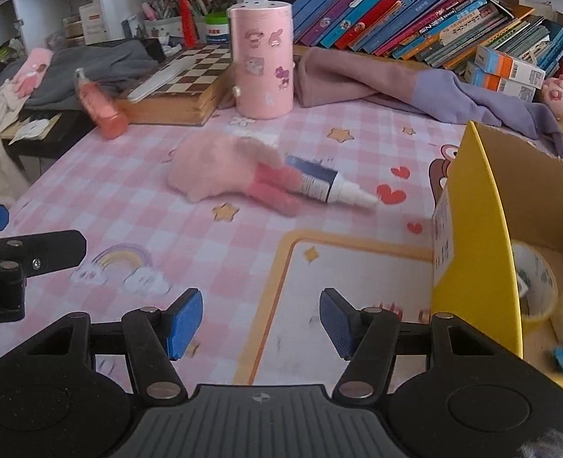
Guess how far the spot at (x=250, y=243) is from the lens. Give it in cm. 29.2 centimetres
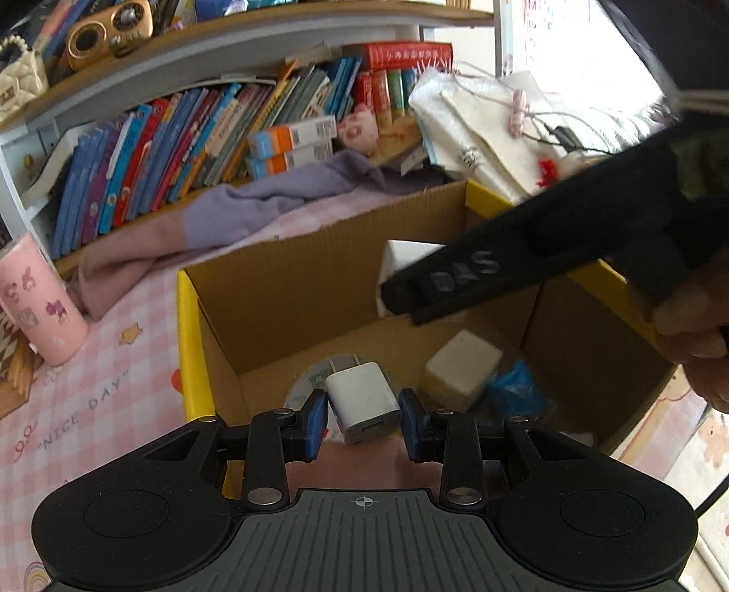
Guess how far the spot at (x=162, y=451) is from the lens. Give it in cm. 7.3 centimetres
